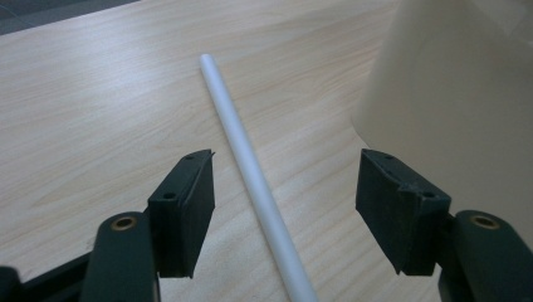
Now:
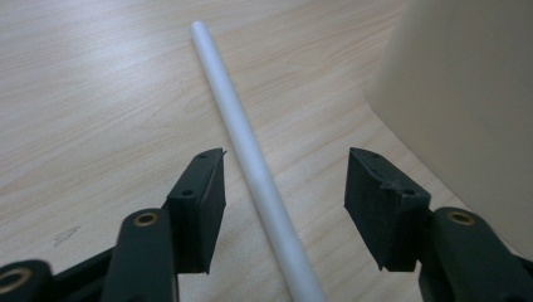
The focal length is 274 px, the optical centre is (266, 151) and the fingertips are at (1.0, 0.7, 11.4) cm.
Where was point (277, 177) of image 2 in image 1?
[274, 191]
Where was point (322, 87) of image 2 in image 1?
[313, 112]
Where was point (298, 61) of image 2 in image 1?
[293, 88]
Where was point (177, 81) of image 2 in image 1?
[188, 106]
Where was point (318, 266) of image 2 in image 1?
[309, 265]
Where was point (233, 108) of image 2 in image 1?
[236, 131]
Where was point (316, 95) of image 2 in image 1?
[308, 119]
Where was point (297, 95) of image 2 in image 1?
[292, 119]
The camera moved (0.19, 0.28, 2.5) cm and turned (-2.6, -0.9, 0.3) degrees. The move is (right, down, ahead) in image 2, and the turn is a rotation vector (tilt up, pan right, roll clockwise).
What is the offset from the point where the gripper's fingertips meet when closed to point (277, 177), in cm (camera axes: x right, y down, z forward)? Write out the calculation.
Match in image 1: (274, 191)
Lens distortion: small
With the camera's turn undone = (274, 191) rotated by (2.6, 0.9, -0.3) degrees = (278, 178)
Shift in x = 278 − 277 = 1 px, too small to triangulate
Depth by eye ≈ 14.3 cm
Right of the camera = (x − centre x) × depth / focal length = (277 − 266) × 14.3 / 274 = 0.6 cm
Down from the camera = (y − centre y) × depth / focal length = (177 − 151) × 14.3 / 274 = 1.4 cm
Offset = (right, down, depth) − fingertips = (0.6, 1.4, 14.3) − (1.0, 0.7, 11.4) = (-0.4, 0.7, 2.9) cm
Would closing now pinch that exact spot? no
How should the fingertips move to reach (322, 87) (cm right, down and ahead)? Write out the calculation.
Match in image 1: (313, 112)
Lens distortion: small
With the camera's turn undone = (313, 112) rotated by (2.6, 0.9, -0.3) degrees = (318, 99)
Shift in y = 99 − 87 = 12 px
Pixels from centre = 99 − 151 = -52 px
Depth = (focal length × move down − pixels from centre × move ahead) / shift = (274 × 0.28 − (-52) × 2.5) / 12 = (76.72 − (-130)) / 12 = 206.72 / 12 = 17.2 cm
Right of the camera = (x − centre x) × depth / focal length = (322 − 266) × 17.2 / 274 = 3.5 cm
Down from the camera = (y − centre y) × depth / focal length = (87 − 151) × 17.2 / 274 = -4.0 cm
Offset = (right, down, depth) − fingertips = (3.5, -4.0, 17.2) − (1.0, 0.7, 11.4) = (2.5, -4.7, 5.8) cm
Would closing now pinch that exact spot? no
